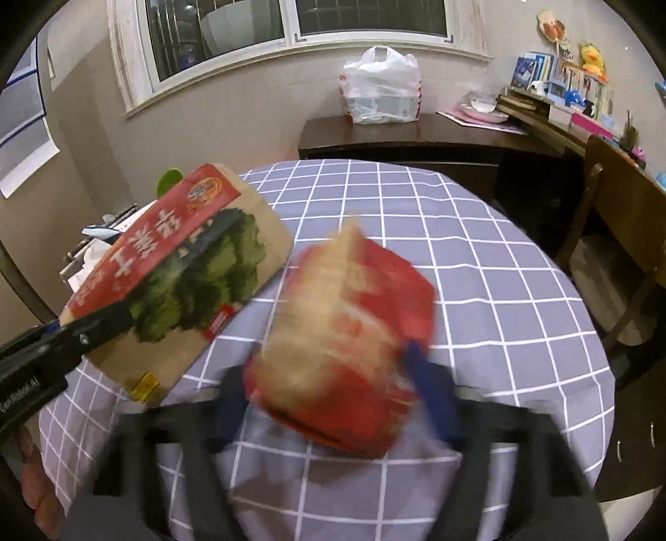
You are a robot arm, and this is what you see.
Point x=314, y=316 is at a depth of 8.6 centimeters.
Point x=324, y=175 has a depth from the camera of 31.5 centimeters.
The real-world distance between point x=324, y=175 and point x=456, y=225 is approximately 18.0 centimeters.
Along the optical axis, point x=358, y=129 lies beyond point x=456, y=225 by 45.1 centimeters.
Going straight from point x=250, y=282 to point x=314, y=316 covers 10.9 centimeters.
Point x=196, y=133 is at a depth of 85.5 centimeters.
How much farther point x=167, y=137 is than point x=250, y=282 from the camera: 65.6 centimeters.
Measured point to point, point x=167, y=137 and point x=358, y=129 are 85.0 centimeters apart.
